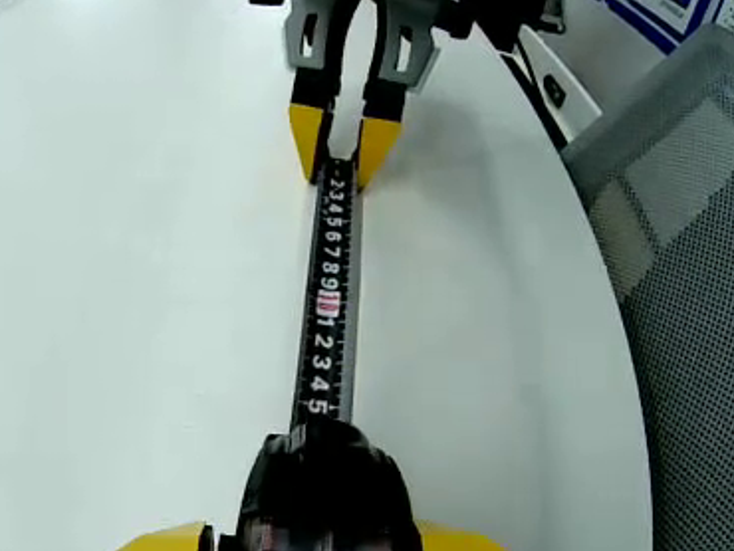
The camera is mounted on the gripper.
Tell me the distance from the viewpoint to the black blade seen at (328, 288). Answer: The depth of the black blade seen at (328, 288) is 0.207 meters.
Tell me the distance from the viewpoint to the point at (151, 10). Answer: The depth of the point at (151, 10) is 0.437 meters.
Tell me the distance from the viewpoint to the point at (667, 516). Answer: The depth of the point at (667, 516) is 0.174 meters.
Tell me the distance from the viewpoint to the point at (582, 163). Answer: The depth of the point at (582, 163) is 0.321 meters.
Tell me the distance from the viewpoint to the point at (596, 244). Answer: The depth of the point at (596, 244) is 0.267 meters.
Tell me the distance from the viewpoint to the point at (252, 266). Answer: The depth of the point at (252, 266) is 0.214 meters.
